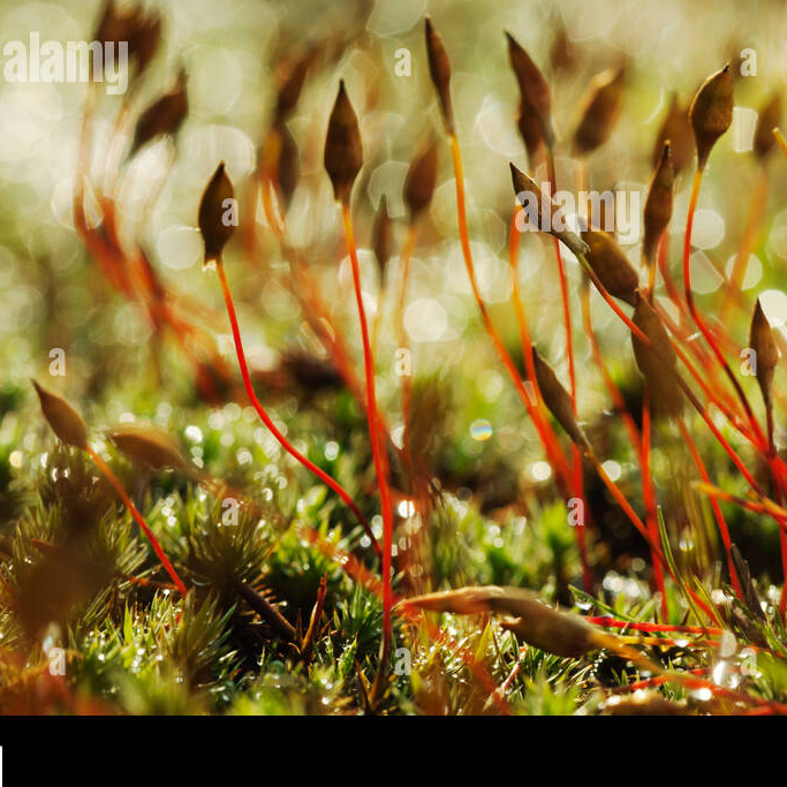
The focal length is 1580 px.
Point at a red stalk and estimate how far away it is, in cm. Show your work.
Pixel: (376, 438)
Edge pixels: (343, 204), (388, 649)
Apparent size = sqrt((388 - 343)**2 + (649 - 204)**2) = 447 px
True size ~ 3.1 cm
Depth = focal length * true size / apparent size = 1580 * 3.1 / 447 = 11.0 cm
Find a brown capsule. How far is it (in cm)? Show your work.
Pixel: (522, 618)
Edge pixels: (401, 602), (620, 646)
Apparent size = sqrt((620 - 401)**2 + (646 - 602)**2) = 223 px
True size ~ 1.4 cm
Depth = focal length * true size / apparent size = 1580 * 1.4 / 223 = 9.9 cm
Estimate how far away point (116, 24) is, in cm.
12.4
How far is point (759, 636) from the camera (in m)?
0.11
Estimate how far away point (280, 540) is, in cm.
11.8
